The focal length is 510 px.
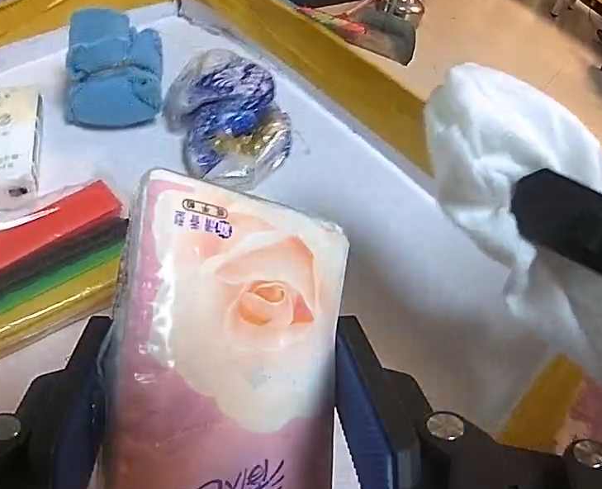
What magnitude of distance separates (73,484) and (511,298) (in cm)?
11.8

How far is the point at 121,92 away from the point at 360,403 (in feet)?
0.623

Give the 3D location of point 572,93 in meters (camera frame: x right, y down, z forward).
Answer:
(1.465, -0.741, 2.328)

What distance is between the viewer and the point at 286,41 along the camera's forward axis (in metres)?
0.276

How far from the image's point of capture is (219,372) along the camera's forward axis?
0.098 metres

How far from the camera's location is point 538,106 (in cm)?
12.3

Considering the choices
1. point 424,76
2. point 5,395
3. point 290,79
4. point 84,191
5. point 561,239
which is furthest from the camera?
point 424,76

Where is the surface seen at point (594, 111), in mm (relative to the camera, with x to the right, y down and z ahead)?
(1567, -642, 2286)

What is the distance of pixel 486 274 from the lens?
233mm

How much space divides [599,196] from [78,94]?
21.9 centimetres

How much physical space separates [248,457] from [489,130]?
0.309 ft

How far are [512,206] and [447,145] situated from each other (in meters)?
0.023

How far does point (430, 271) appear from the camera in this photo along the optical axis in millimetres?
227

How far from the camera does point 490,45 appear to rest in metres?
2.358

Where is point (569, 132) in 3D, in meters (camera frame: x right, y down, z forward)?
(0.074, -0.028, 0.123)

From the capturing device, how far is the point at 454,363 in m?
0.200

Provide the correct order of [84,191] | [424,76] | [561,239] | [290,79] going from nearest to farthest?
1. [561,239]
2. [84,191]
3. [290,79]
4. [424,76]

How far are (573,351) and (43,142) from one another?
237 millimetres

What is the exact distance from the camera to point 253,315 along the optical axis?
0.345 ft

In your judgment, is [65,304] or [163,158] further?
[163,158]

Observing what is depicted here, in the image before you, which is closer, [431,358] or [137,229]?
[137,229]

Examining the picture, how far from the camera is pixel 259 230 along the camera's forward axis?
0.111 meters
